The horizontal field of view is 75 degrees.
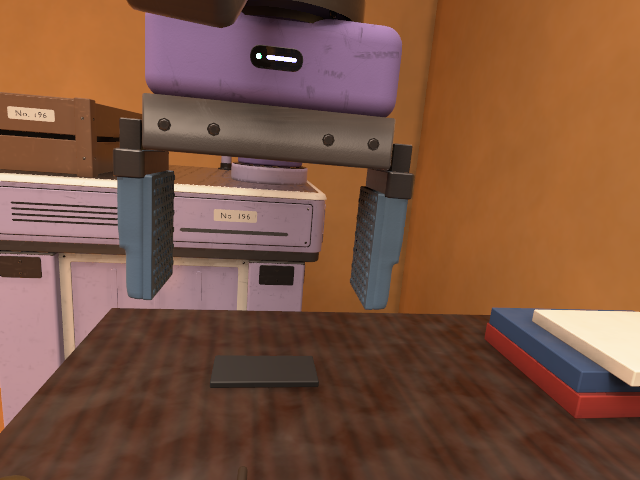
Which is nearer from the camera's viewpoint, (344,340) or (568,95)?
(344,340)

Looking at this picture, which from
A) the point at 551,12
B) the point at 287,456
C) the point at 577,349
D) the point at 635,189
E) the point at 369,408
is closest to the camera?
the point at 287,456

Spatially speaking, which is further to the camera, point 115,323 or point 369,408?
point 115,323

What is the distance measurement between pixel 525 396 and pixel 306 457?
11.00 inches

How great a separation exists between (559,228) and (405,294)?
111.6 centimetres

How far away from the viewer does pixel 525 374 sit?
0.534 m

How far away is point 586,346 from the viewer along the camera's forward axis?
477 mm

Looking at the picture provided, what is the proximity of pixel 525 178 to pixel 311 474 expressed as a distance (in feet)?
3.685

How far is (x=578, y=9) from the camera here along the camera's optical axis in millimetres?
1040

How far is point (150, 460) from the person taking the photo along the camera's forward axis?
347 millimetres

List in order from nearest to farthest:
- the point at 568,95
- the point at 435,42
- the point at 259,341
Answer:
the point at 259,341 → the point at 568,95 → the point at 435,42

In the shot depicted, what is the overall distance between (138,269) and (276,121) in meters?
0.082

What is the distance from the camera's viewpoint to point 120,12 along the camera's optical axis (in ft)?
5.679

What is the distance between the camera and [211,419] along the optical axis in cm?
40.3

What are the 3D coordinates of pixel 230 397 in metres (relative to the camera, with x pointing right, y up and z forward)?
(-0.094, -0.166, 0.440)

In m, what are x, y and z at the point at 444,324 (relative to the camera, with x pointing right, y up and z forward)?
(0.202, -0.137, 0.677)

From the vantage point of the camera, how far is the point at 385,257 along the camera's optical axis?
180mm

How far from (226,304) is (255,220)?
0.205 m

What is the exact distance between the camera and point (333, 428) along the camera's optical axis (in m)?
0.404

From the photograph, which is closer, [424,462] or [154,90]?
[154,90]

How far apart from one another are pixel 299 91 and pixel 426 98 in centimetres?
198.4

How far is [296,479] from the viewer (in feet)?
1.113

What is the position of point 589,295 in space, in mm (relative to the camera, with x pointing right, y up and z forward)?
(623, -128, 966)
